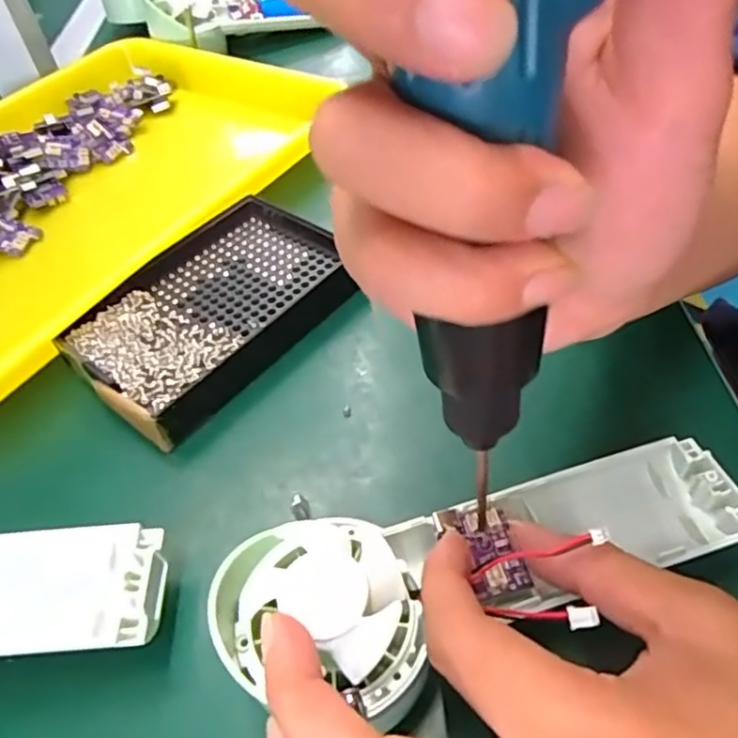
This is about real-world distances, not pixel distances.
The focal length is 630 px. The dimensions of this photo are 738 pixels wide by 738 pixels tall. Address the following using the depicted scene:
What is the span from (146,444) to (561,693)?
0.208 meters

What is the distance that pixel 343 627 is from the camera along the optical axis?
0.180 metres

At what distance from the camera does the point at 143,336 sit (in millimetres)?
308

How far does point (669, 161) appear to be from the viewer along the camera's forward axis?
5.05 inches

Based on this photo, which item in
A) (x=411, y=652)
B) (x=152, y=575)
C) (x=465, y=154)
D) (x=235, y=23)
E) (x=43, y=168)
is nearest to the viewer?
(x=465, y=154)

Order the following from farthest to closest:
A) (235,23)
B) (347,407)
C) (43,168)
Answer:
(235,23), (43,168), (347,407)

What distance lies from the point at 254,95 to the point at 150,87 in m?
0.078

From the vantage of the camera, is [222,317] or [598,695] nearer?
[598,695]

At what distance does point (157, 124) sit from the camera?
477mm

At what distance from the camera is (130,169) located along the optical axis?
451 mm

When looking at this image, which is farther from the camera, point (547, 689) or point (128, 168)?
point (128, 168)

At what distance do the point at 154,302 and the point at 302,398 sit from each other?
97mm

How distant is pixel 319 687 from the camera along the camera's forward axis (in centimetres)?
15.6

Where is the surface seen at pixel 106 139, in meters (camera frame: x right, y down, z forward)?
(-0.183, -0.160, 0.441)

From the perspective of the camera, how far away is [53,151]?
0.430 metres

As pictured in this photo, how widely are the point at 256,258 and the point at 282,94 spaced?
189 mm

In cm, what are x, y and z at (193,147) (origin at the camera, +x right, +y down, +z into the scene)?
(-13.6, -17.2, 49.1)

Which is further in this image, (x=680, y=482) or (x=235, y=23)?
(x=235, y=23)

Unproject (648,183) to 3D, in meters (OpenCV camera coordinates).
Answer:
(0.058, -0.039, 0.132)

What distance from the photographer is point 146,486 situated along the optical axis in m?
0.275

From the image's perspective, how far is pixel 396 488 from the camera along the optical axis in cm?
26.0

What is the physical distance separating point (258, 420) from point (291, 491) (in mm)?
43

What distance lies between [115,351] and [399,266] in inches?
8.63
